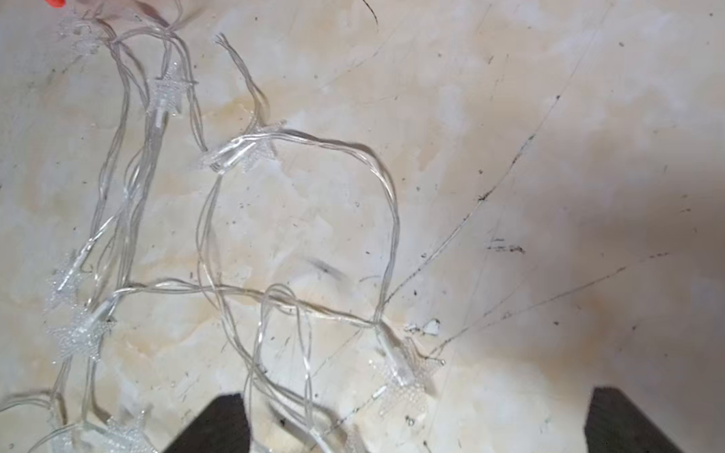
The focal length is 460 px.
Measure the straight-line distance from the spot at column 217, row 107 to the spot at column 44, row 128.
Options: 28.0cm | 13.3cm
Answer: 13.3cm
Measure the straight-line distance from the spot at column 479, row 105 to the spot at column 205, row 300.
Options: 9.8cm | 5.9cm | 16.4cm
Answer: 16.4cm
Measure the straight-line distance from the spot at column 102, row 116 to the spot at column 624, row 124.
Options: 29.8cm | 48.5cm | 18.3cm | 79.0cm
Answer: 29.8cm
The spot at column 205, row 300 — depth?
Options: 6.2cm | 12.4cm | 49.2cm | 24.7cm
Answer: 24.7cm
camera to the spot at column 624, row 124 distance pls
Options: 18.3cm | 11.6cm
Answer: 18.3cm
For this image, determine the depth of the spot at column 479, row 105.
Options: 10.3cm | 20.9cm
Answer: 20.9cm
